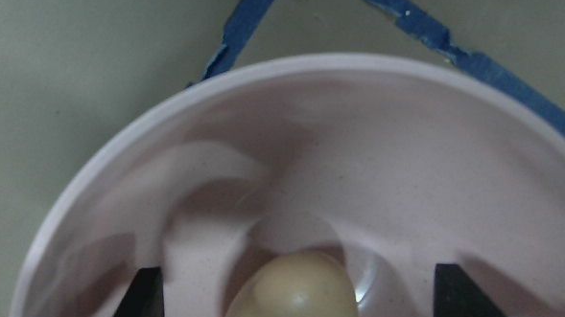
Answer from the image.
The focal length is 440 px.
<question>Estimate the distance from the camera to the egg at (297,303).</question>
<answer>approximately 0.143 m</answer>
